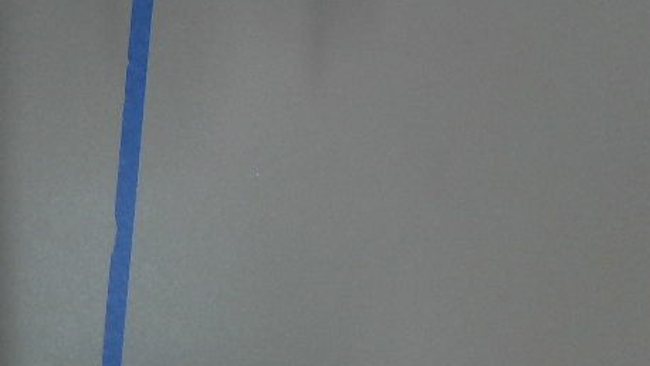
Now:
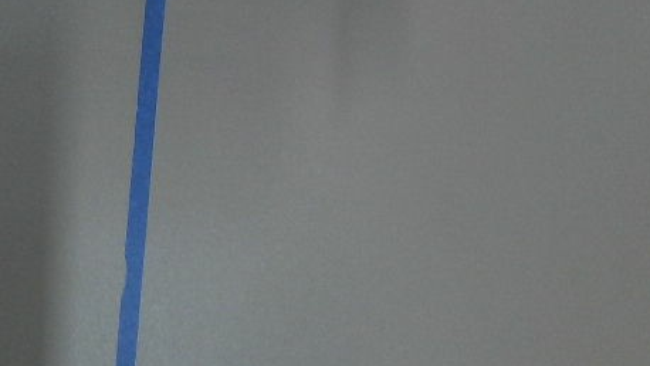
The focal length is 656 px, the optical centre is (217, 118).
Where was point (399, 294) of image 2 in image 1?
[389, 251]
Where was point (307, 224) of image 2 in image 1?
[300, 182]
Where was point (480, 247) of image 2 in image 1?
[469, 204]
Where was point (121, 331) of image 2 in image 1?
[110, 290]
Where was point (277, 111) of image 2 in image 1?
[272, 67]
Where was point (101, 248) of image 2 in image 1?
[89, 207]
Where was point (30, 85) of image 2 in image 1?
[13, 37]
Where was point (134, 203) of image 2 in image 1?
[123, 161]
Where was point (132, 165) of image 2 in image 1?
[122, 121]
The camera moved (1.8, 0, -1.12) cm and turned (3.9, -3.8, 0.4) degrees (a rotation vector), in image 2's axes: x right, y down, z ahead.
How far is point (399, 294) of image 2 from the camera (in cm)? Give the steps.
Same point in image 1: (389, 251)
Lens distortion: small
Corrected for the turn = (389, 251) rotated by (-3.9, 3.8, -0.4) degrees = (441, 300)
Parallax in x = 441 - 399 = 42 px
Pixels from centre = 441 - 217 = 224 px
Depth = (focal length * move right - pixels from centre * move ahead) / parallax = (656 * 1.8 - 224 * (-1.12)) / 42 = (1180.8 - (-250.88)) / 42 = 1431.68 / 42 = 34.1 cm
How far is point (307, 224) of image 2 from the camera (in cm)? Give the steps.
Same point in image 1: (300, 182)
Lens distortion: small
Corrected for the turn = (300, 182) rotated by (-3.9, 3.8, -0.4) degrees = (346, 228)
Parallax in x = 346 - 307 = 39 px
Pixels from centre = 346 - 217 = 129 px
Depth = (focal length * move right - pixels from centre * move ahead) / parallax = (656 * 1.8 - 129 * (-1.12)) / 39 = (1180.8 - (-144.48)) / 39 = 1325.28 / 39 = 34.0 cm
